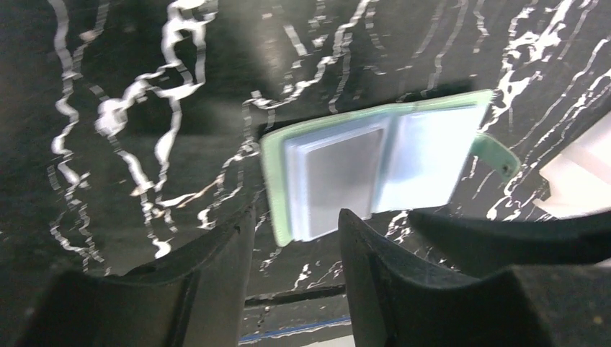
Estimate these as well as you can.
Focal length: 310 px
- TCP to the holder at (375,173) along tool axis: 2.4 inches
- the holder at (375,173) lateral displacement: Right 2.2 inches
